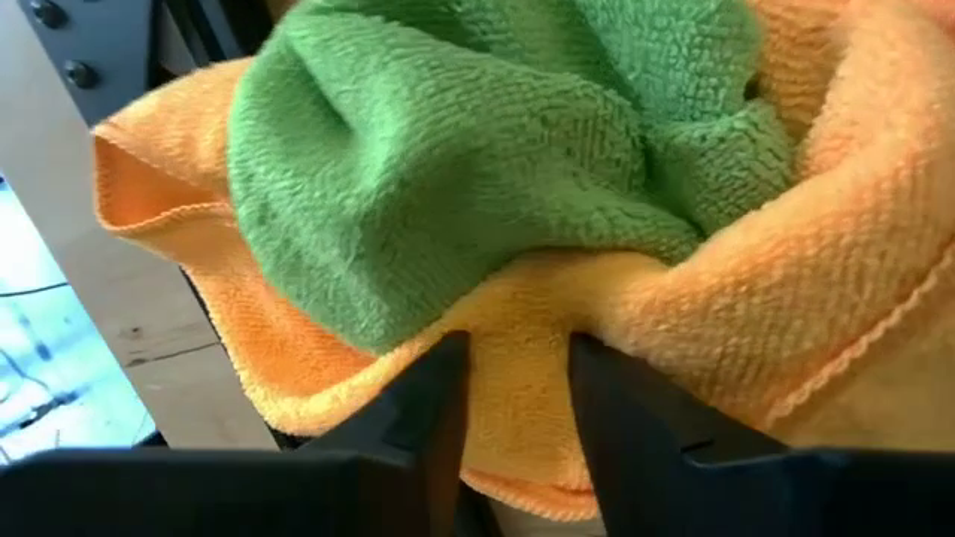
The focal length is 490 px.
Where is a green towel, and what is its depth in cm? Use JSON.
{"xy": [466, 133], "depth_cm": 7.9}
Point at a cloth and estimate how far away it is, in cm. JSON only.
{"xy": [797, 300], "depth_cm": 7.2}
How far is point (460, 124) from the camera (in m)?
0.08
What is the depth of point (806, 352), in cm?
7.5
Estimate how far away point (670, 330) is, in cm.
8.0
